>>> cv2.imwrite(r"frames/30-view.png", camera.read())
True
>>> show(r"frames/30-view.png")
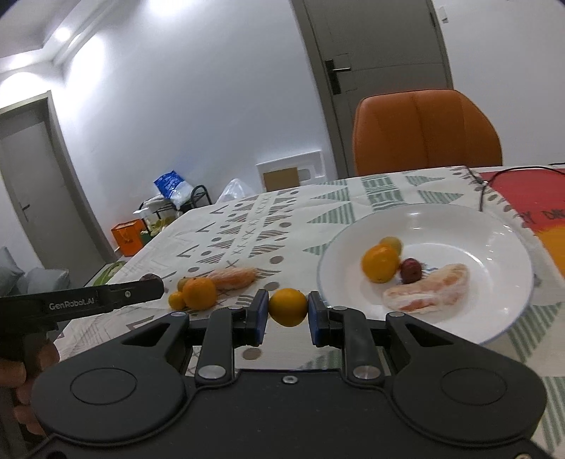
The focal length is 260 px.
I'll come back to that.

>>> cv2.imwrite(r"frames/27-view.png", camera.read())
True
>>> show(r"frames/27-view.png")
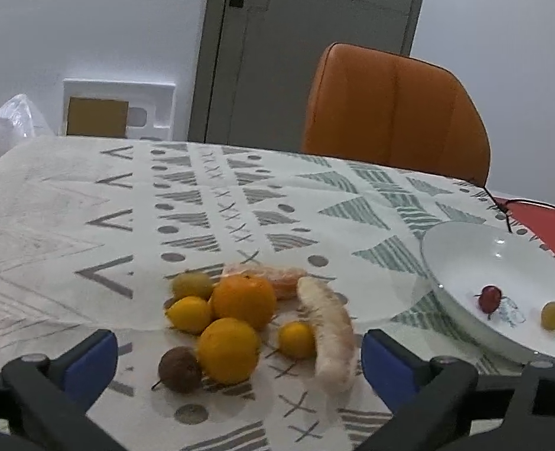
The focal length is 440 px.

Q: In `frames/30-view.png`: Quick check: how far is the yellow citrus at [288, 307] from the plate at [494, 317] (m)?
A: 0.16 metres
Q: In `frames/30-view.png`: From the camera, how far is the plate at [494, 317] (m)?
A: 0.15 metres
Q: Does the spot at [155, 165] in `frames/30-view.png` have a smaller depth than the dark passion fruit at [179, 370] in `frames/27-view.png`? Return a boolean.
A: false
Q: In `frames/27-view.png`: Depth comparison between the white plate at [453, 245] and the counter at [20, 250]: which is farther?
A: the white plate
